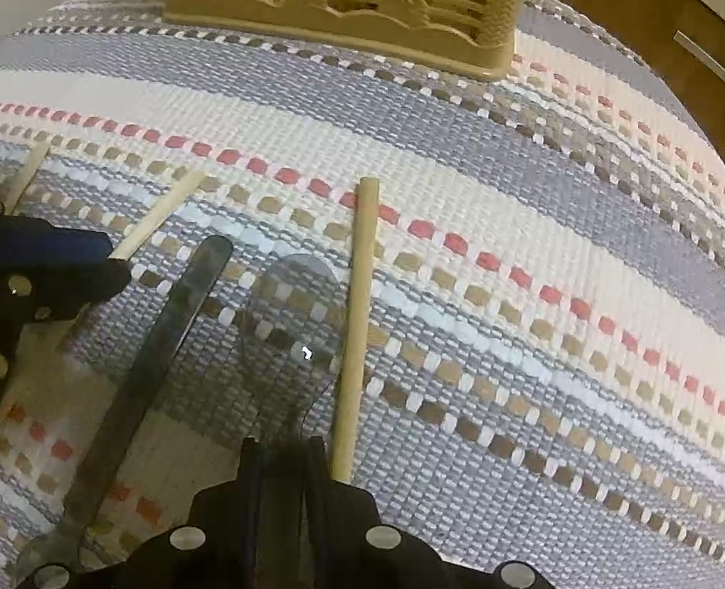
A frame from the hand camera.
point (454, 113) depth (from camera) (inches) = 6.8
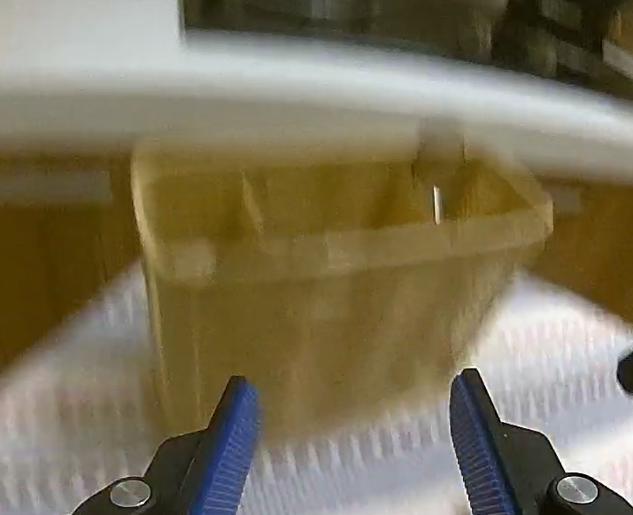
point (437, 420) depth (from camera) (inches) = 12.6
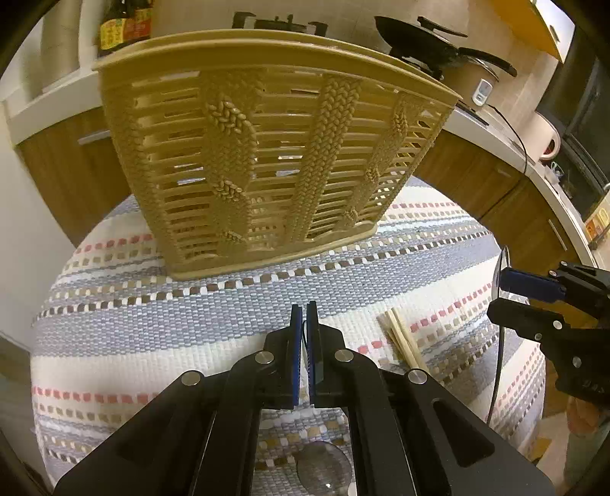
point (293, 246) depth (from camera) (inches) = 6.7
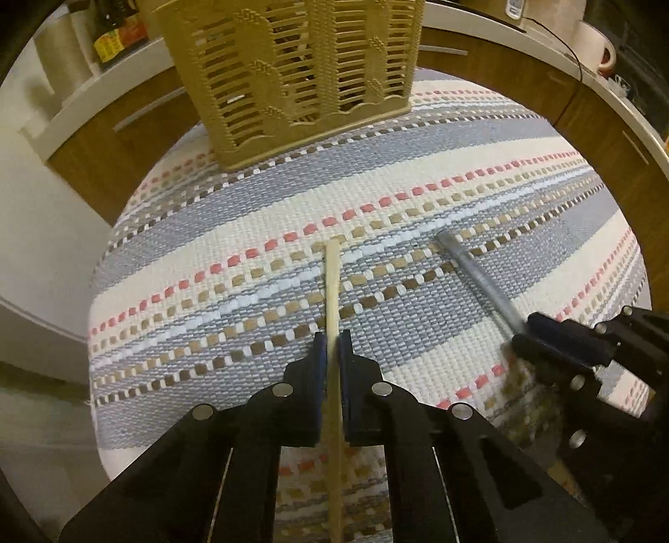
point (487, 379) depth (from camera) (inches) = 4.6
